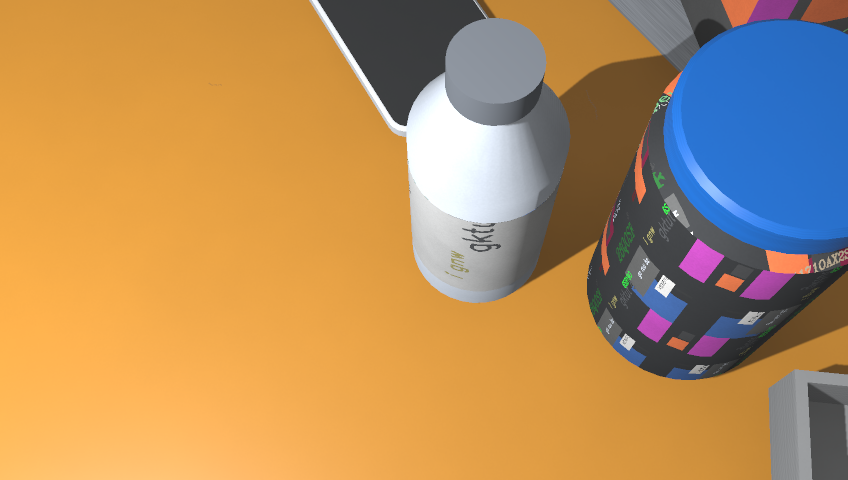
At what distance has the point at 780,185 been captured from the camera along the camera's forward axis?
255 millimetres

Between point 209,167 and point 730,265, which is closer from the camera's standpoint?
point 730,265

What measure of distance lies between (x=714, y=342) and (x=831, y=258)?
0.242 feet

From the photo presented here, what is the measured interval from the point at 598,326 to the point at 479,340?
0.163 ft

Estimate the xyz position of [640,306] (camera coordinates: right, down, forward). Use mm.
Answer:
(77, 24, 336)

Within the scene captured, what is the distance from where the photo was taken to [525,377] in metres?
0.39

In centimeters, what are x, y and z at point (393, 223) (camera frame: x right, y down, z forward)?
(-1.3, -0.7, 41.5)

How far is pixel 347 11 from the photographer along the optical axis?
1.472ft

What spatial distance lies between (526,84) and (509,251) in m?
0.09

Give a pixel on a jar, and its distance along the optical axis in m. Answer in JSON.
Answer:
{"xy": [729, 202], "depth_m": 0.254}

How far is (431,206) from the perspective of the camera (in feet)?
1.07

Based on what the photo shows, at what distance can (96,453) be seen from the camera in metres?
0.38

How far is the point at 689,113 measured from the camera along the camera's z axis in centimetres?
26.4

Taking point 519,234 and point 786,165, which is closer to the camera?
point 786,165

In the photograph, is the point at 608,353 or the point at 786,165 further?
the point at 608,353

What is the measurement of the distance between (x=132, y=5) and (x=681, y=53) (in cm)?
26.7

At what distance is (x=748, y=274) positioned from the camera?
272 mm

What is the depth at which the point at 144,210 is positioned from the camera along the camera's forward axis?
16.50 inches
